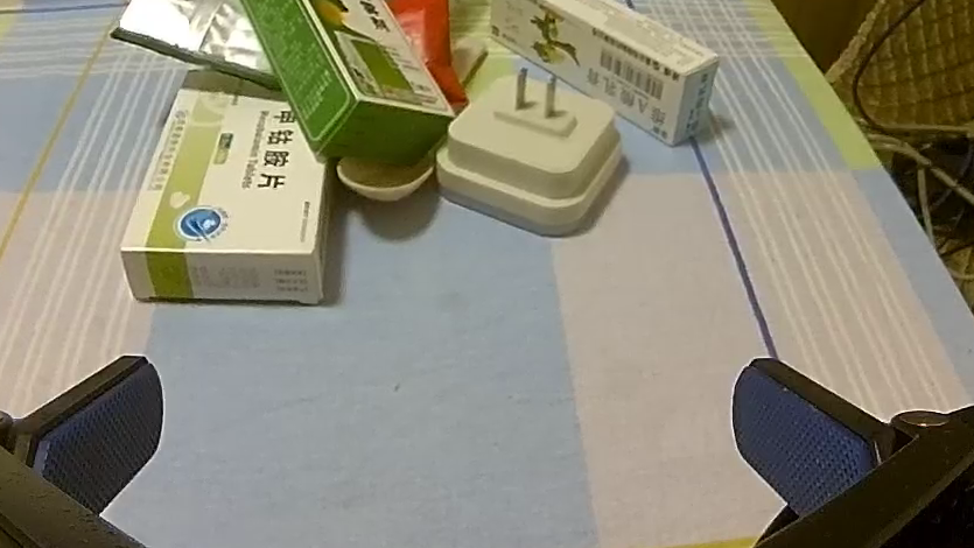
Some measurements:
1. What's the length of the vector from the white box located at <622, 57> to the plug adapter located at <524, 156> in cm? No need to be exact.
9
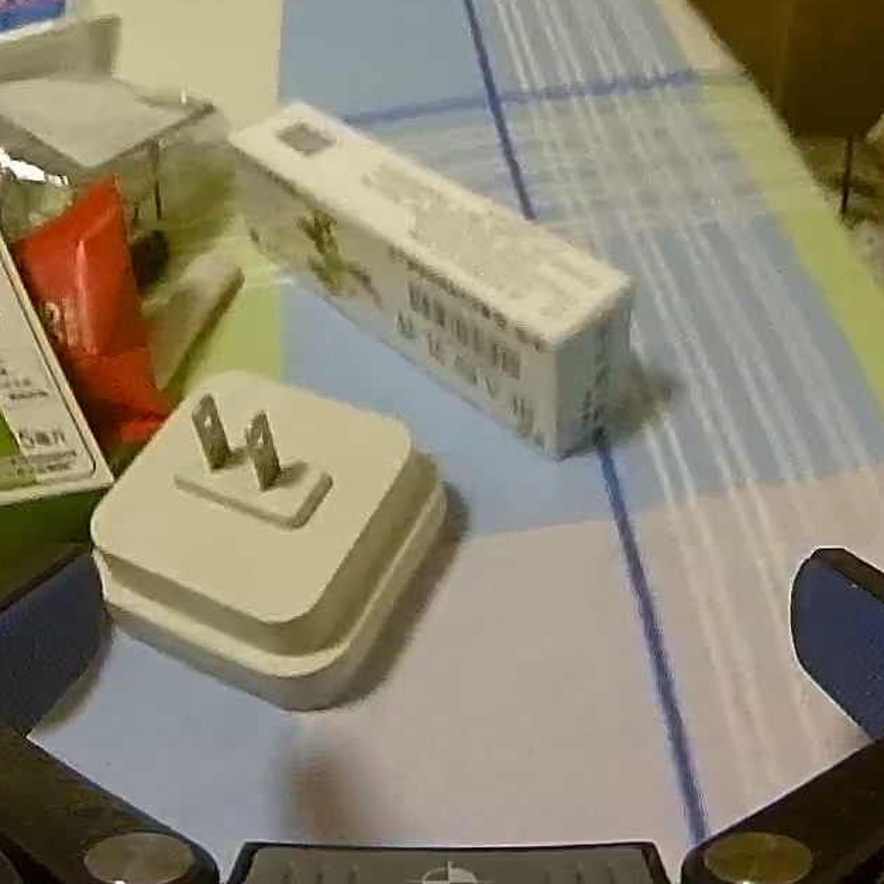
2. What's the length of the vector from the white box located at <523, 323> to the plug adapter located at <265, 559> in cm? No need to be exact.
7
